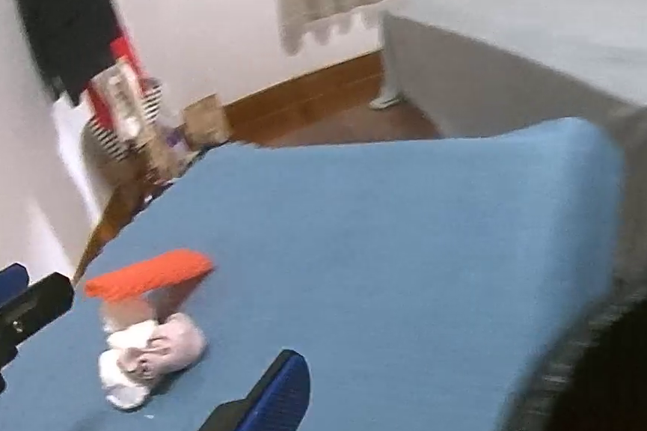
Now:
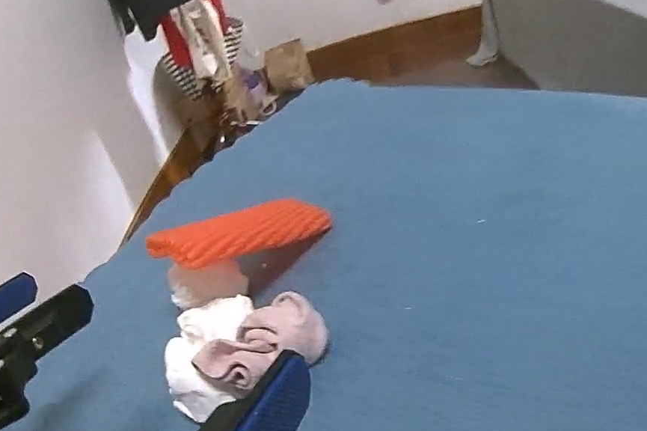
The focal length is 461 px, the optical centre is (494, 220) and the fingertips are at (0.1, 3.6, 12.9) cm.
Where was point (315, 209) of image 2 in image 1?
[203, 255]
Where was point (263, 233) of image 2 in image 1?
[165, 275]
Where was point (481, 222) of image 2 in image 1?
[314, 255]
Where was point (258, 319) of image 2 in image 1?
[158, 333]
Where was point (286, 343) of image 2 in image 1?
[175, 347]
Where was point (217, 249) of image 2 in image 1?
[132, 288]
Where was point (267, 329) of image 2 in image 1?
[163, 339]
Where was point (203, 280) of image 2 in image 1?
[124, 312]
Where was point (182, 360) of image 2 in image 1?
[110, 363]
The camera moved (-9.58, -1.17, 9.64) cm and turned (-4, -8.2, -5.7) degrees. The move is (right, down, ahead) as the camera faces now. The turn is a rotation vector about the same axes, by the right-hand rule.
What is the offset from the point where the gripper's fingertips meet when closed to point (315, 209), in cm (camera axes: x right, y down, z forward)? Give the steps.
Same point in image 1: (203, 255)
Lens distortion: too large to triangulate
Depth ≈ 31.7 cm
Right of the camera ≈ -13.0 cm
Down from the camera ≈ -0.8 cm
Offset = (right, down, depth) - fingertips = (-13.0, -0.8, 31.7) - (0.1, 3.6, 12.9) = (-13.1, -4.4, 18.8) cm
Between the fingers? no
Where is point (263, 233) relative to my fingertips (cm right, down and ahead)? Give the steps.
Same point in image 1: (165, 275)
Lens distortion: too large to triangulate
Depth ≈ 26.4 cm
Right of the camera ≈ -14.5 cm
Down from the camera ≈ 0.9 cm
Offset = (right, down, depth) - fingertips = (-14.5, 0.9, 26.4) - (0.1, 3.6, 12.9) = (-14.6, -2.7, 13.5) cm
Between the fingers? no
